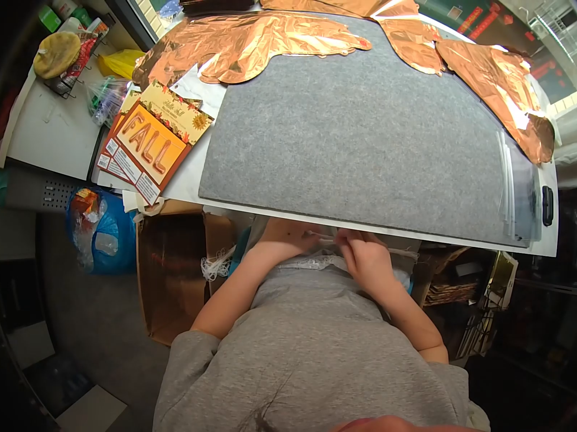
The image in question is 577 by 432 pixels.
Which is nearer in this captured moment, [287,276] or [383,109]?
[383,109]

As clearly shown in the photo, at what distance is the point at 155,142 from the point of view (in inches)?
11.98

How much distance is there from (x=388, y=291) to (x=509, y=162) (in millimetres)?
385

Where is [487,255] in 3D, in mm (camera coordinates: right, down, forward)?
(692, 144, 531)

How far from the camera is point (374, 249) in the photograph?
12.68 inches

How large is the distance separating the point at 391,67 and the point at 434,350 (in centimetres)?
55.2

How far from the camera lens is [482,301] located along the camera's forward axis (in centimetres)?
52.5

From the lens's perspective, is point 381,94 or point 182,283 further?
point 182,283

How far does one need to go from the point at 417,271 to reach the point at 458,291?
0.648 feet

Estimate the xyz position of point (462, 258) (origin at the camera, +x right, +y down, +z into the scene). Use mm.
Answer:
(566, 144, 551)

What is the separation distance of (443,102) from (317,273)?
420 mm

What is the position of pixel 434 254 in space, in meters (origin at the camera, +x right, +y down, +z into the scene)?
(0.470, 0.130, 0.598)

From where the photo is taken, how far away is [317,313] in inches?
12.71

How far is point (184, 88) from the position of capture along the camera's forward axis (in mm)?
318

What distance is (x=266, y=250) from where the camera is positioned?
397mm

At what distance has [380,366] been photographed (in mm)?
202

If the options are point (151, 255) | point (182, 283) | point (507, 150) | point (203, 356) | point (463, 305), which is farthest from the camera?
point (182, 283)

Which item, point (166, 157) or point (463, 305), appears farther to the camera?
point (463, 305)

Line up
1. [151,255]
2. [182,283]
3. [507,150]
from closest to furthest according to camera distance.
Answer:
[507,150], [151,255], [182,283]

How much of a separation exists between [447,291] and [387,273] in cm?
47.3

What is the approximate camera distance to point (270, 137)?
11.72 inches

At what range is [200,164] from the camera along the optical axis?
30.3 centimetres

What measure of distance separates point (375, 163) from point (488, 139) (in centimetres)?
28.2
